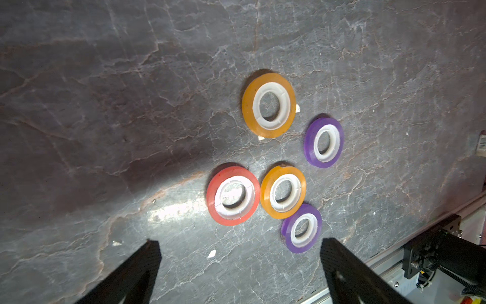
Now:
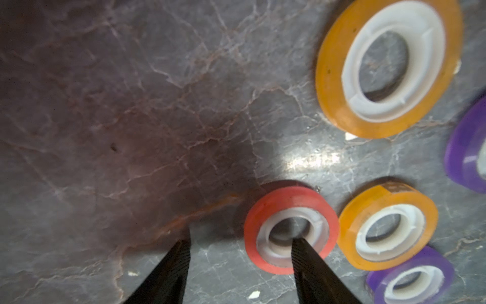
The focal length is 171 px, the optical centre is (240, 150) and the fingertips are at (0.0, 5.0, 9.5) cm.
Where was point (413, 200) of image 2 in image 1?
[293, 171]
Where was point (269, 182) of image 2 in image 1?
[221, 163]
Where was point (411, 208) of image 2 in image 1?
[293, 176]
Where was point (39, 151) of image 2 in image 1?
[67, 139]
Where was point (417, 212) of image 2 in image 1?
[296, 179]
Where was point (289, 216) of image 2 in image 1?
[233, 184]
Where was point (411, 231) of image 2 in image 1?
[296, 192]
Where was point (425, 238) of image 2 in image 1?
[303, 195]
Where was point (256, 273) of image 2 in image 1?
[213, 233]
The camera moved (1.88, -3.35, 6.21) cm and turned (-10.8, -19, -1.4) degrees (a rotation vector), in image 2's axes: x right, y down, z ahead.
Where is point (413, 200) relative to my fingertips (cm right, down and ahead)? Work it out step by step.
In image 1: (293, 171)
Lens distortion: small
With the camera's turn undone = (293, 171) rotated by (10.8, 19, 1.4) degrees = (364, 141)
Parallax in y = 141 - 200 = -59 px
Pixels from centre = 141 - 150 = -9 px
Depth = (focal length × move down - pixels from centre × move ahead) / parallax = (171 × (-3.35) - (-9) × 6.21) / (-59) = (-572.85 - (-55.89)) / (-59) = -516.96 / (-59) = 8.8 cm
Right of the camera ≈ 8.9 cm
Down from the camera ≈ 2.4 cm
From the fingertips = (right, down, depth) - fingertips = (8.9, 2.4, 8.8) - (0.0, 5.0, 9.5) = (8.9, -2.6, -0.7) cm
Would closing now pinch that exact spot? no
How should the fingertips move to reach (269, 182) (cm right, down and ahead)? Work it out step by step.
In image 1: (221, 163)
Lens distortion: small
With the camera's turn undone = (221, 163) rotated by (10.8, 19, 1.4) degrees = (279, 131)
Parallax in y = 131 - 182 = -51 px
Pixels from centre = 131 - 150 = -19 px
Depth = (focal length × move down - pixels from centre × move ahead) / parallax = (171 × (-3.35) - (-19) × 6.21) / (-51) = (-572.85 - (-117.99)) / (-51) = -454.86 / (-51) = 8.9 cm
Right of the camera ≈ 1.5 cm
Down from the camera ≈ 1.5 cm
From the fingertips = (right, down, depth) - fingertips = (1.5, 1.5, 8.9) - (0.0, 5.0, 9.5) = (1.5, -3.5, -0.6) cm
Would closing now pinch that exact spot? no
